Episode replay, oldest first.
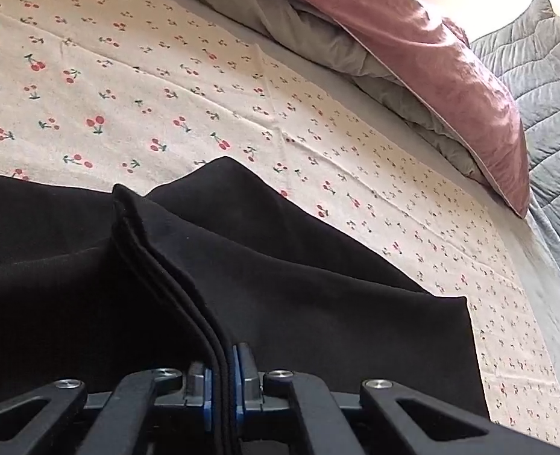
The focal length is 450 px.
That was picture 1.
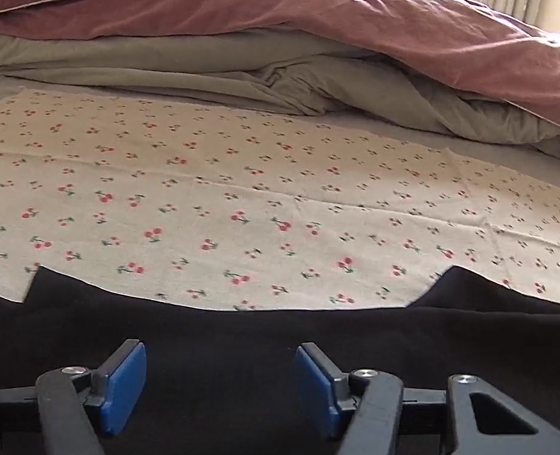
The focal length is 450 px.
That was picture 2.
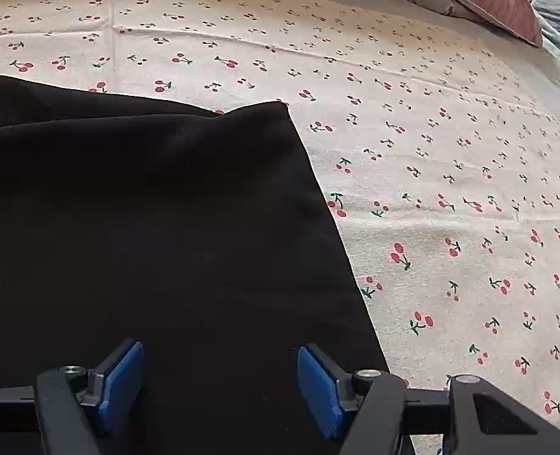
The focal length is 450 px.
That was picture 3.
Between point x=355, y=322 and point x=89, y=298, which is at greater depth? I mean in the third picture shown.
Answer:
It's point x=355, y=322.
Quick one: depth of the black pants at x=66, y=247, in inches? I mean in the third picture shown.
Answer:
6.5 inches.
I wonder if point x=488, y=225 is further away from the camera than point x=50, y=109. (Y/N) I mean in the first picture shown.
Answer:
Y
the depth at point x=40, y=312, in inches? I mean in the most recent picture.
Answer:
Maybe 5.7 inches.
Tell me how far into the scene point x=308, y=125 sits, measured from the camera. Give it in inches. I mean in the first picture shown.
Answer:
That's 17.8 inches.
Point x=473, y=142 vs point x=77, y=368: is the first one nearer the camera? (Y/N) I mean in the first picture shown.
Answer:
N
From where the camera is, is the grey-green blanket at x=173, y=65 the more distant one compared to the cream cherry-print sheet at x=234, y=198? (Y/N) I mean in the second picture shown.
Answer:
Y
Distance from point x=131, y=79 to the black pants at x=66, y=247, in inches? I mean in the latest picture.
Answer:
Just about 5.8 inches.
